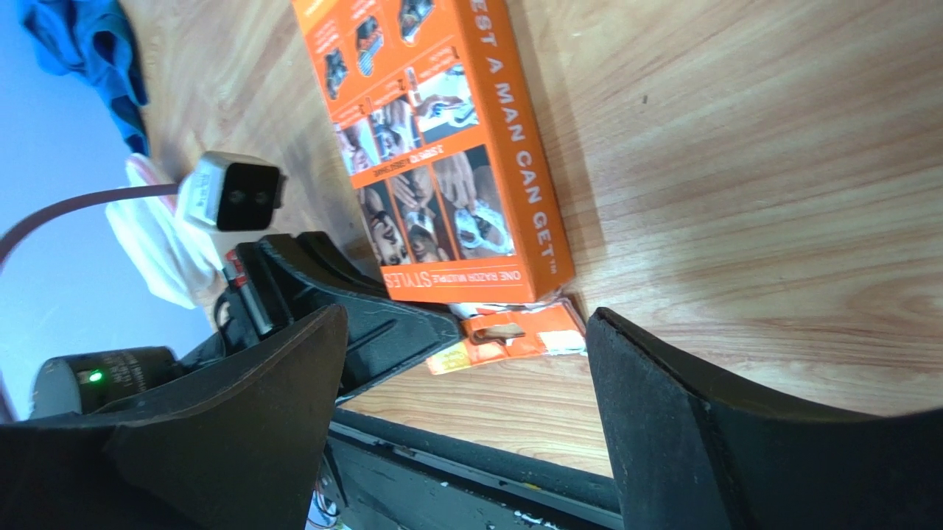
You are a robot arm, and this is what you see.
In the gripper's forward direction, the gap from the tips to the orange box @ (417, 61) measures 85 mm.
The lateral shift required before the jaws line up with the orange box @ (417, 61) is 17 mm left.
